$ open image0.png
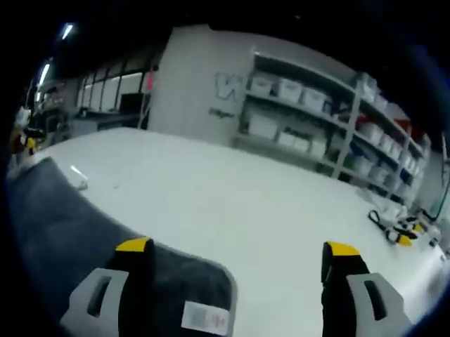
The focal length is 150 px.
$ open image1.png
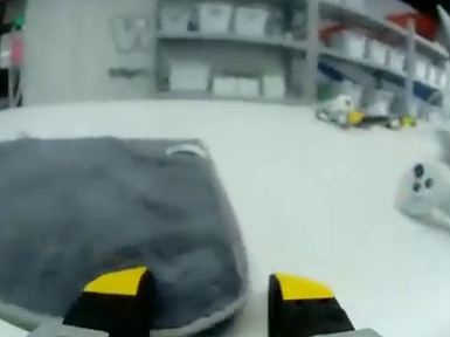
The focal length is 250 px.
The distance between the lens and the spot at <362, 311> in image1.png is 11 cm.
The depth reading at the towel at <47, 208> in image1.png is 16 cm.
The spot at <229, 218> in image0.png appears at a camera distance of 26 cm.
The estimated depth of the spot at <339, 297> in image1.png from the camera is 12 cm.
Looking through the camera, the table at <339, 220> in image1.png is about 20 cm away.
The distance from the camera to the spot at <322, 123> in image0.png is 208 cm.
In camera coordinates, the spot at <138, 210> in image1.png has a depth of 18 cm.
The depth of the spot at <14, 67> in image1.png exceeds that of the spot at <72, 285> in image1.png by 179 cm.
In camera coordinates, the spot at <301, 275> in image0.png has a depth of 16 cm.
